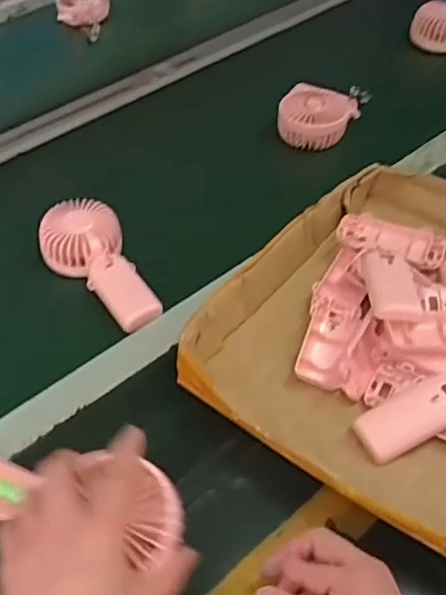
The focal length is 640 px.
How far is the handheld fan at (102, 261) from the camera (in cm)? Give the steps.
Edge pixels: (63, 200), (131, 333)
Real size ≈ 15.7 cm
Size in pixels = √((131 − 63)² + (333 − 200)²) = 149 px
Distance from the camera = focal length × real size ÷ size in pixels = 640 × 15.7 ÷ 149 = 67.4 cm
